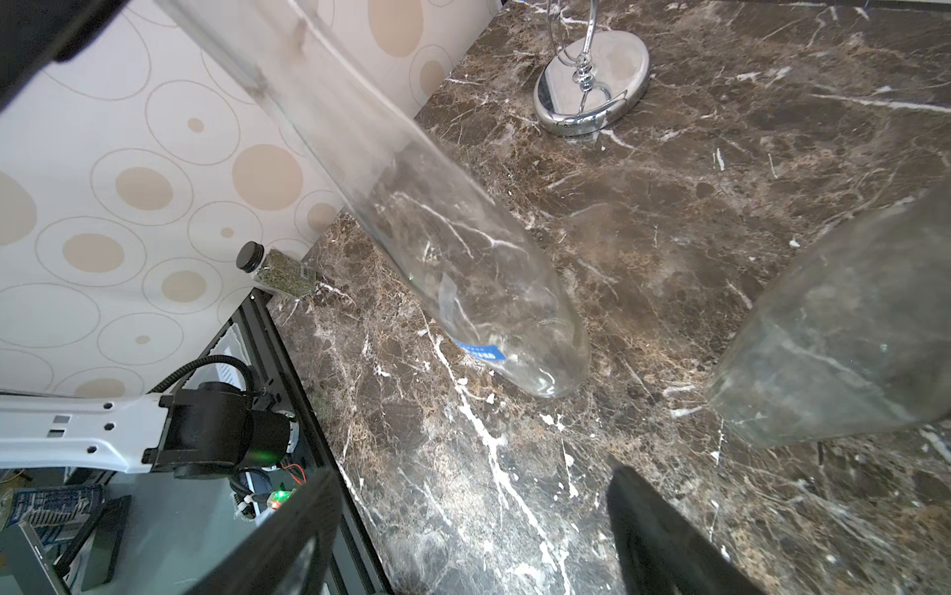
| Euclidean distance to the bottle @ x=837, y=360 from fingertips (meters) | 0.122 |
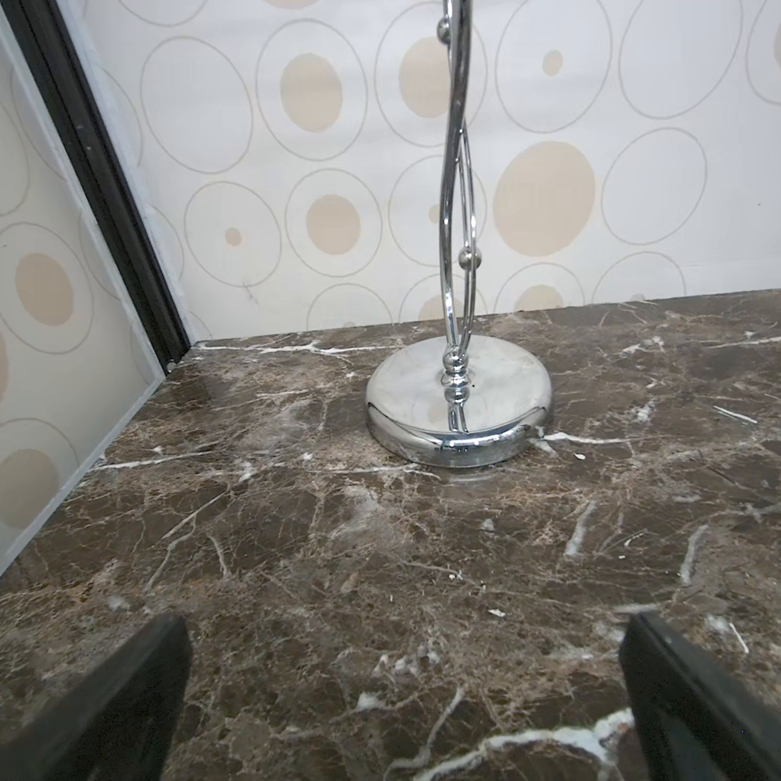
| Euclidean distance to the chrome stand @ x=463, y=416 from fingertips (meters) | 0.214 |
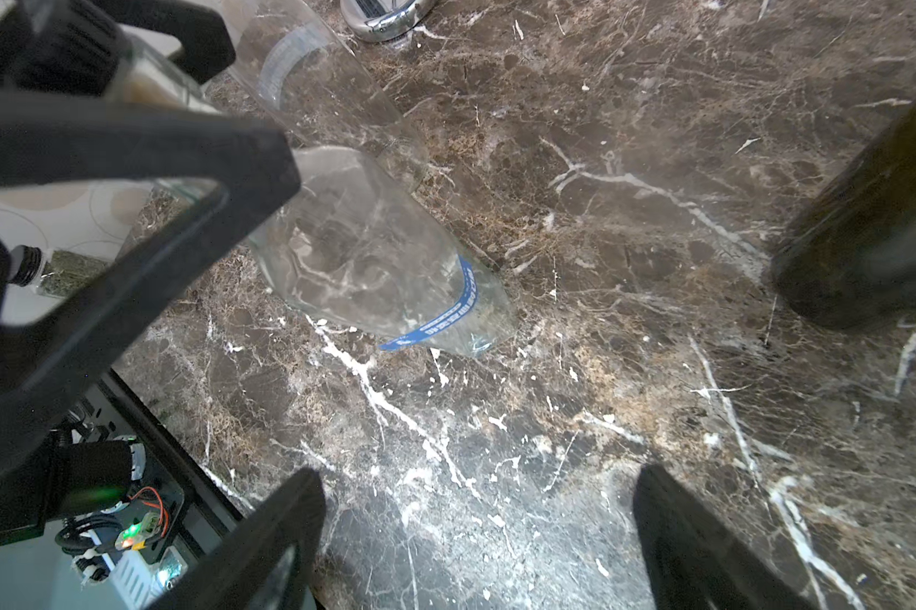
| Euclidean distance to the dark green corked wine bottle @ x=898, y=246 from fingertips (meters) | 0.181 |
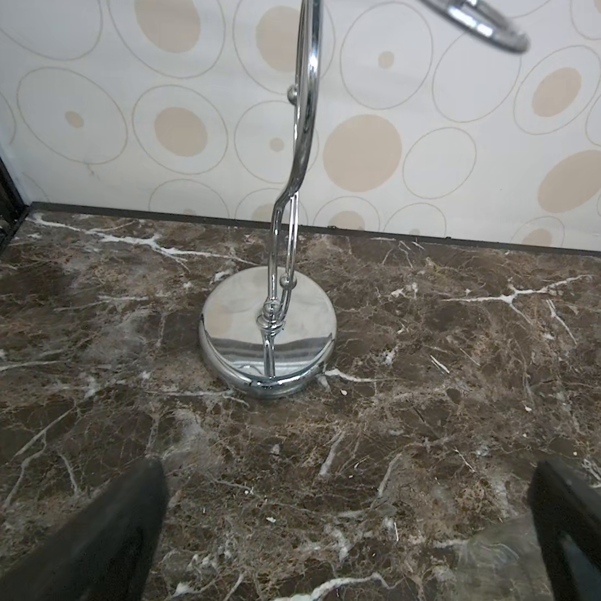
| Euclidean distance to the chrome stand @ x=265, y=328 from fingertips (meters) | 0.290 |
